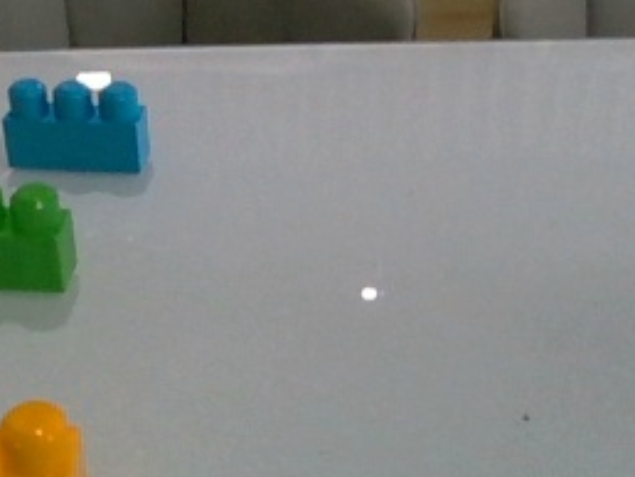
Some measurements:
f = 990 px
### ok so point [148, 443] and point [87, 328], which one is further away from the camera in this shot
point [87, 328]

### Can you tell how far point [606, 468] is from the camera in millimetres? Number only.
448

### Does the gap between the lens and point [271, 397] exceed 270 millimeters?
yep

### Can you measure point [385, 414] to point [606, 468] in millimetres? Number only.
100

### Please report the distance between the lens and point [584, 242]. Report lengths in millimetres. Number only.
614

### Tell me the distance from the viewpoint to point [387, 429]. Report lengths in millimetres. Number only.
469

### How long would a straight line from point [148, 443] to point [584, 242] be in millimetres? Number only.
302

